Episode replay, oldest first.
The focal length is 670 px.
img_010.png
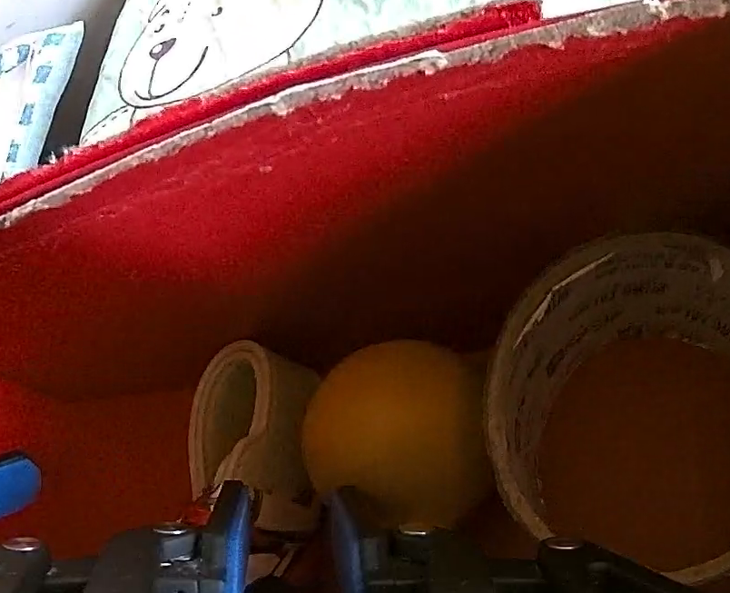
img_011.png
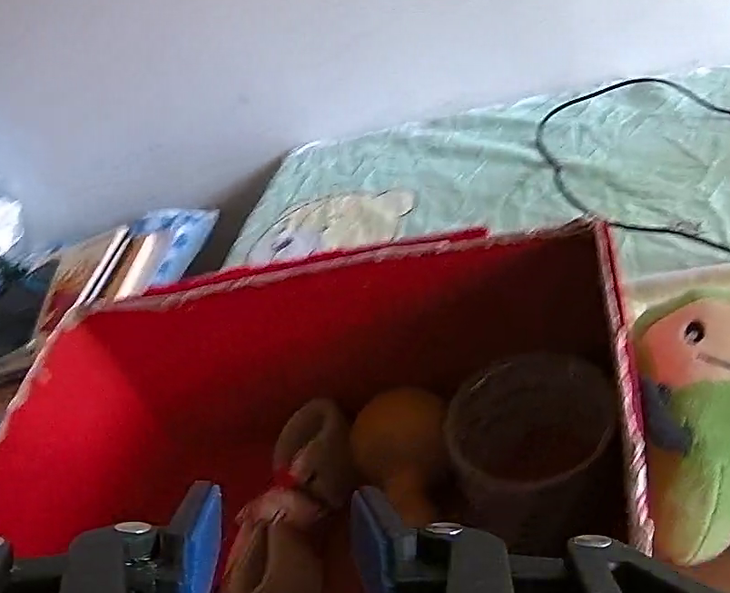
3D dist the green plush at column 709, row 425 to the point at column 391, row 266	15.4 cm
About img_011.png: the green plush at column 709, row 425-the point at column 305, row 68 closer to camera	the green plush at column 709, row 425
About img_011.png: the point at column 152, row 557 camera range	9.2 cm
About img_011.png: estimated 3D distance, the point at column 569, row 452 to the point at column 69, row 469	26.8 cm
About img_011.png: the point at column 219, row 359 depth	36.5 cm
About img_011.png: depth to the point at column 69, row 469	34.0 cm
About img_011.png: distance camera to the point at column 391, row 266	30.6 cm
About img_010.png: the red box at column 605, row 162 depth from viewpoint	13.2 cm
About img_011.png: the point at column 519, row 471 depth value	33.5 cm
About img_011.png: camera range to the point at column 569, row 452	33.0 cm
